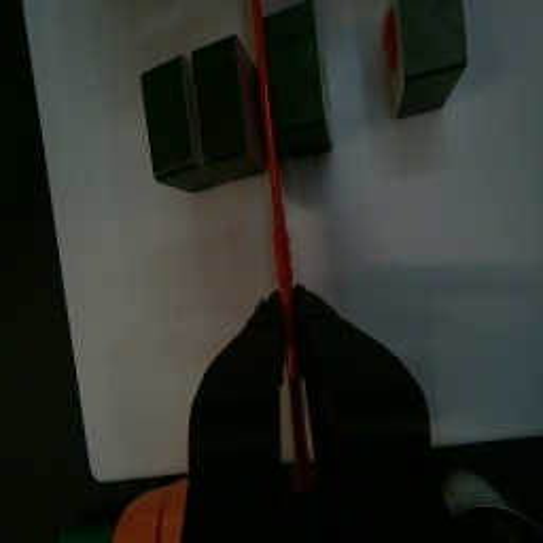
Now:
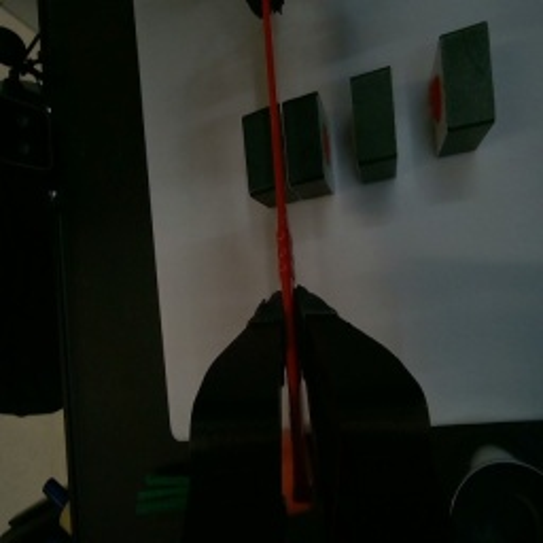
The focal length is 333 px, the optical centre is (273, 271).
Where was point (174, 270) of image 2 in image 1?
[78, 278]
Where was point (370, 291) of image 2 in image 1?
hidden
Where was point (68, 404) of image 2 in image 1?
out of view
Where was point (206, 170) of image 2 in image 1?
[106, 148]
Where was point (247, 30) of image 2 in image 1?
out of view
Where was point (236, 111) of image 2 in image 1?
[138, 67]
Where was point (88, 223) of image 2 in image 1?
out of view
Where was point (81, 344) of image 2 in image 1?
out of view
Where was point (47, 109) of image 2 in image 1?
out of view
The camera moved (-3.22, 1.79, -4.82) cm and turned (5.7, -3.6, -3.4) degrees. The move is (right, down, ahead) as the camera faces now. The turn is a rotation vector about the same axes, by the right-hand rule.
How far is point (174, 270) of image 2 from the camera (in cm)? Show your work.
Match in image 1: (78, 278)
Lens distortion: small
Corrected for the turn = (78, 278) rotated by (-5.7, 3.6, 3.4) degrees = (103, 300)
Parallax in x = 103 − 174 = -71 px
Pixels from centre = 103 − 273 = -170 px
Depth = (focal length × move right − pixels from centre × move ahead) / parallax = (333 × (-3.22) − (-170) × (-4.82)) / (-71) = (-1072.26 − 819.4) / (-71) = -1891.66 / (-71) = 26.6 cm
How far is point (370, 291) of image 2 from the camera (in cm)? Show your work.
Match in image 1: hidden, so can't triangulate
Depth ≈ 21.3 cm
